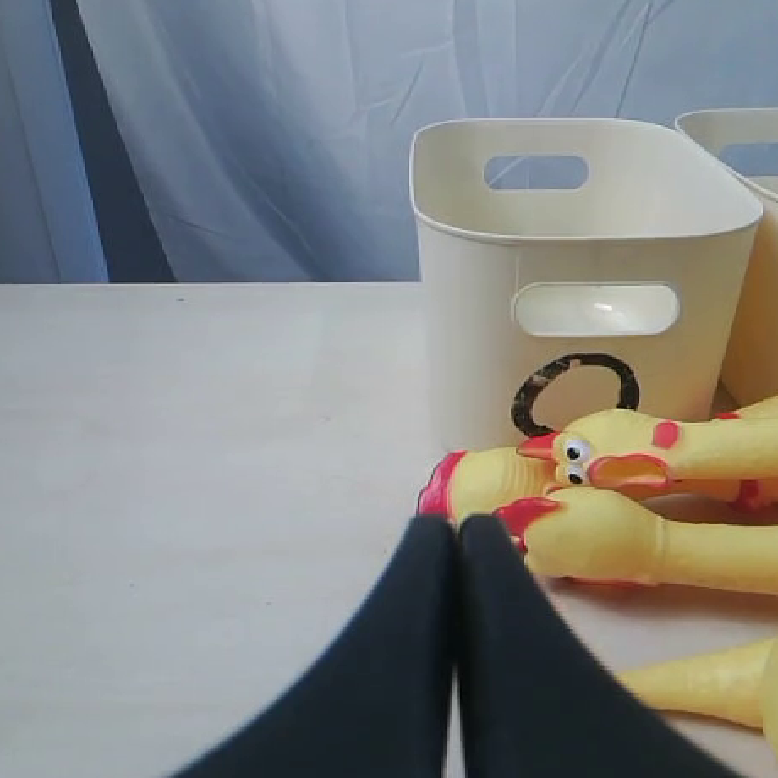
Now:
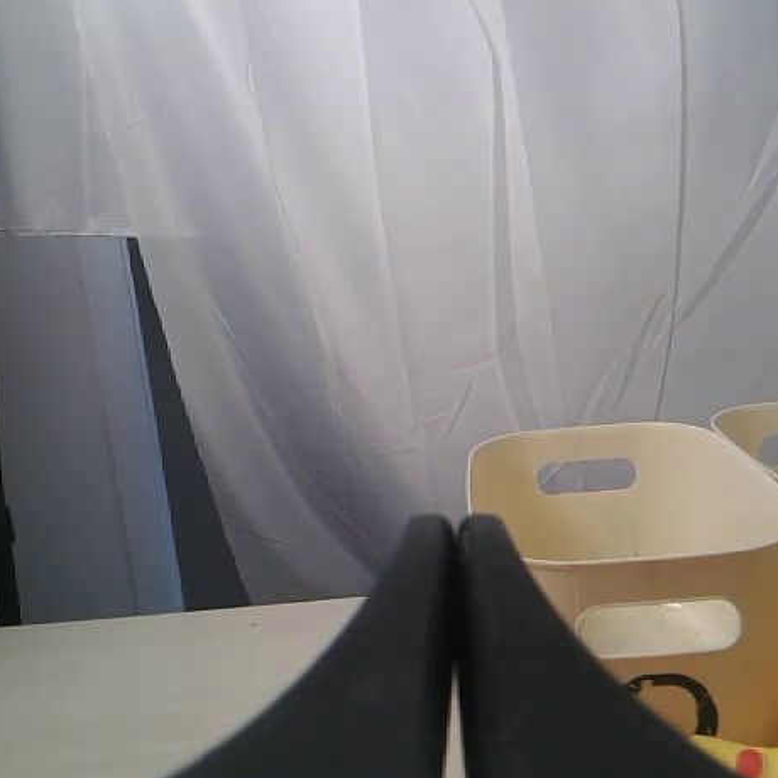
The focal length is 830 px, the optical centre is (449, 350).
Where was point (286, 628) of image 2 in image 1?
[214, 306]
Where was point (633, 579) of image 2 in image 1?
[577, 258]
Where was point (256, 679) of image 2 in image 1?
[182, 349]
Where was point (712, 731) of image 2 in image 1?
[632, 406]
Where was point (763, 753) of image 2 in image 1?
[680, 426]
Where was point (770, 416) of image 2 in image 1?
[735, 122]
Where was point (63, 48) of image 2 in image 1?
out of view
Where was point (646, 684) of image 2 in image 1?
[575, 362]
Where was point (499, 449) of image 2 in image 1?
[446, 134]
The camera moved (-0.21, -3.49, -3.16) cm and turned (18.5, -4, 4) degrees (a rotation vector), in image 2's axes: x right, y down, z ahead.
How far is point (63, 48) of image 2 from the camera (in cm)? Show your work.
Match in image 1: out of view, so can't triangulate
Depth by eye ≈ 84.3 cm
